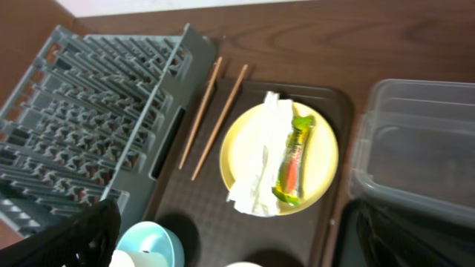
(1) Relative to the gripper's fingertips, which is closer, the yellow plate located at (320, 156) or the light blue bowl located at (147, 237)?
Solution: The yellow plate.
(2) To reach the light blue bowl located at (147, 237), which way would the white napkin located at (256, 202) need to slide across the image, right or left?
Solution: Left.
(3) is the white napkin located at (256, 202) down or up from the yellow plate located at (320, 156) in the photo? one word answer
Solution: Down.
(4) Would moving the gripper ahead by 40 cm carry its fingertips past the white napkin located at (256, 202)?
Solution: Yes.
